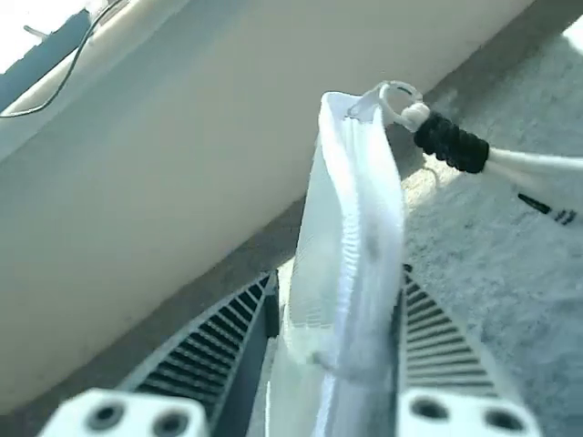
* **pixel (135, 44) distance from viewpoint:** 36 centimetres
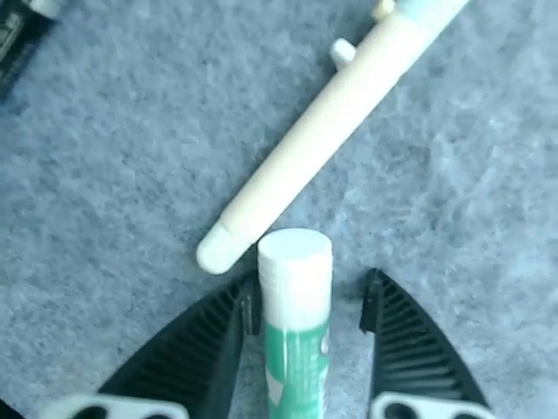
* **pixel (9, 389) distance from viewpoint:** 14 centimetres
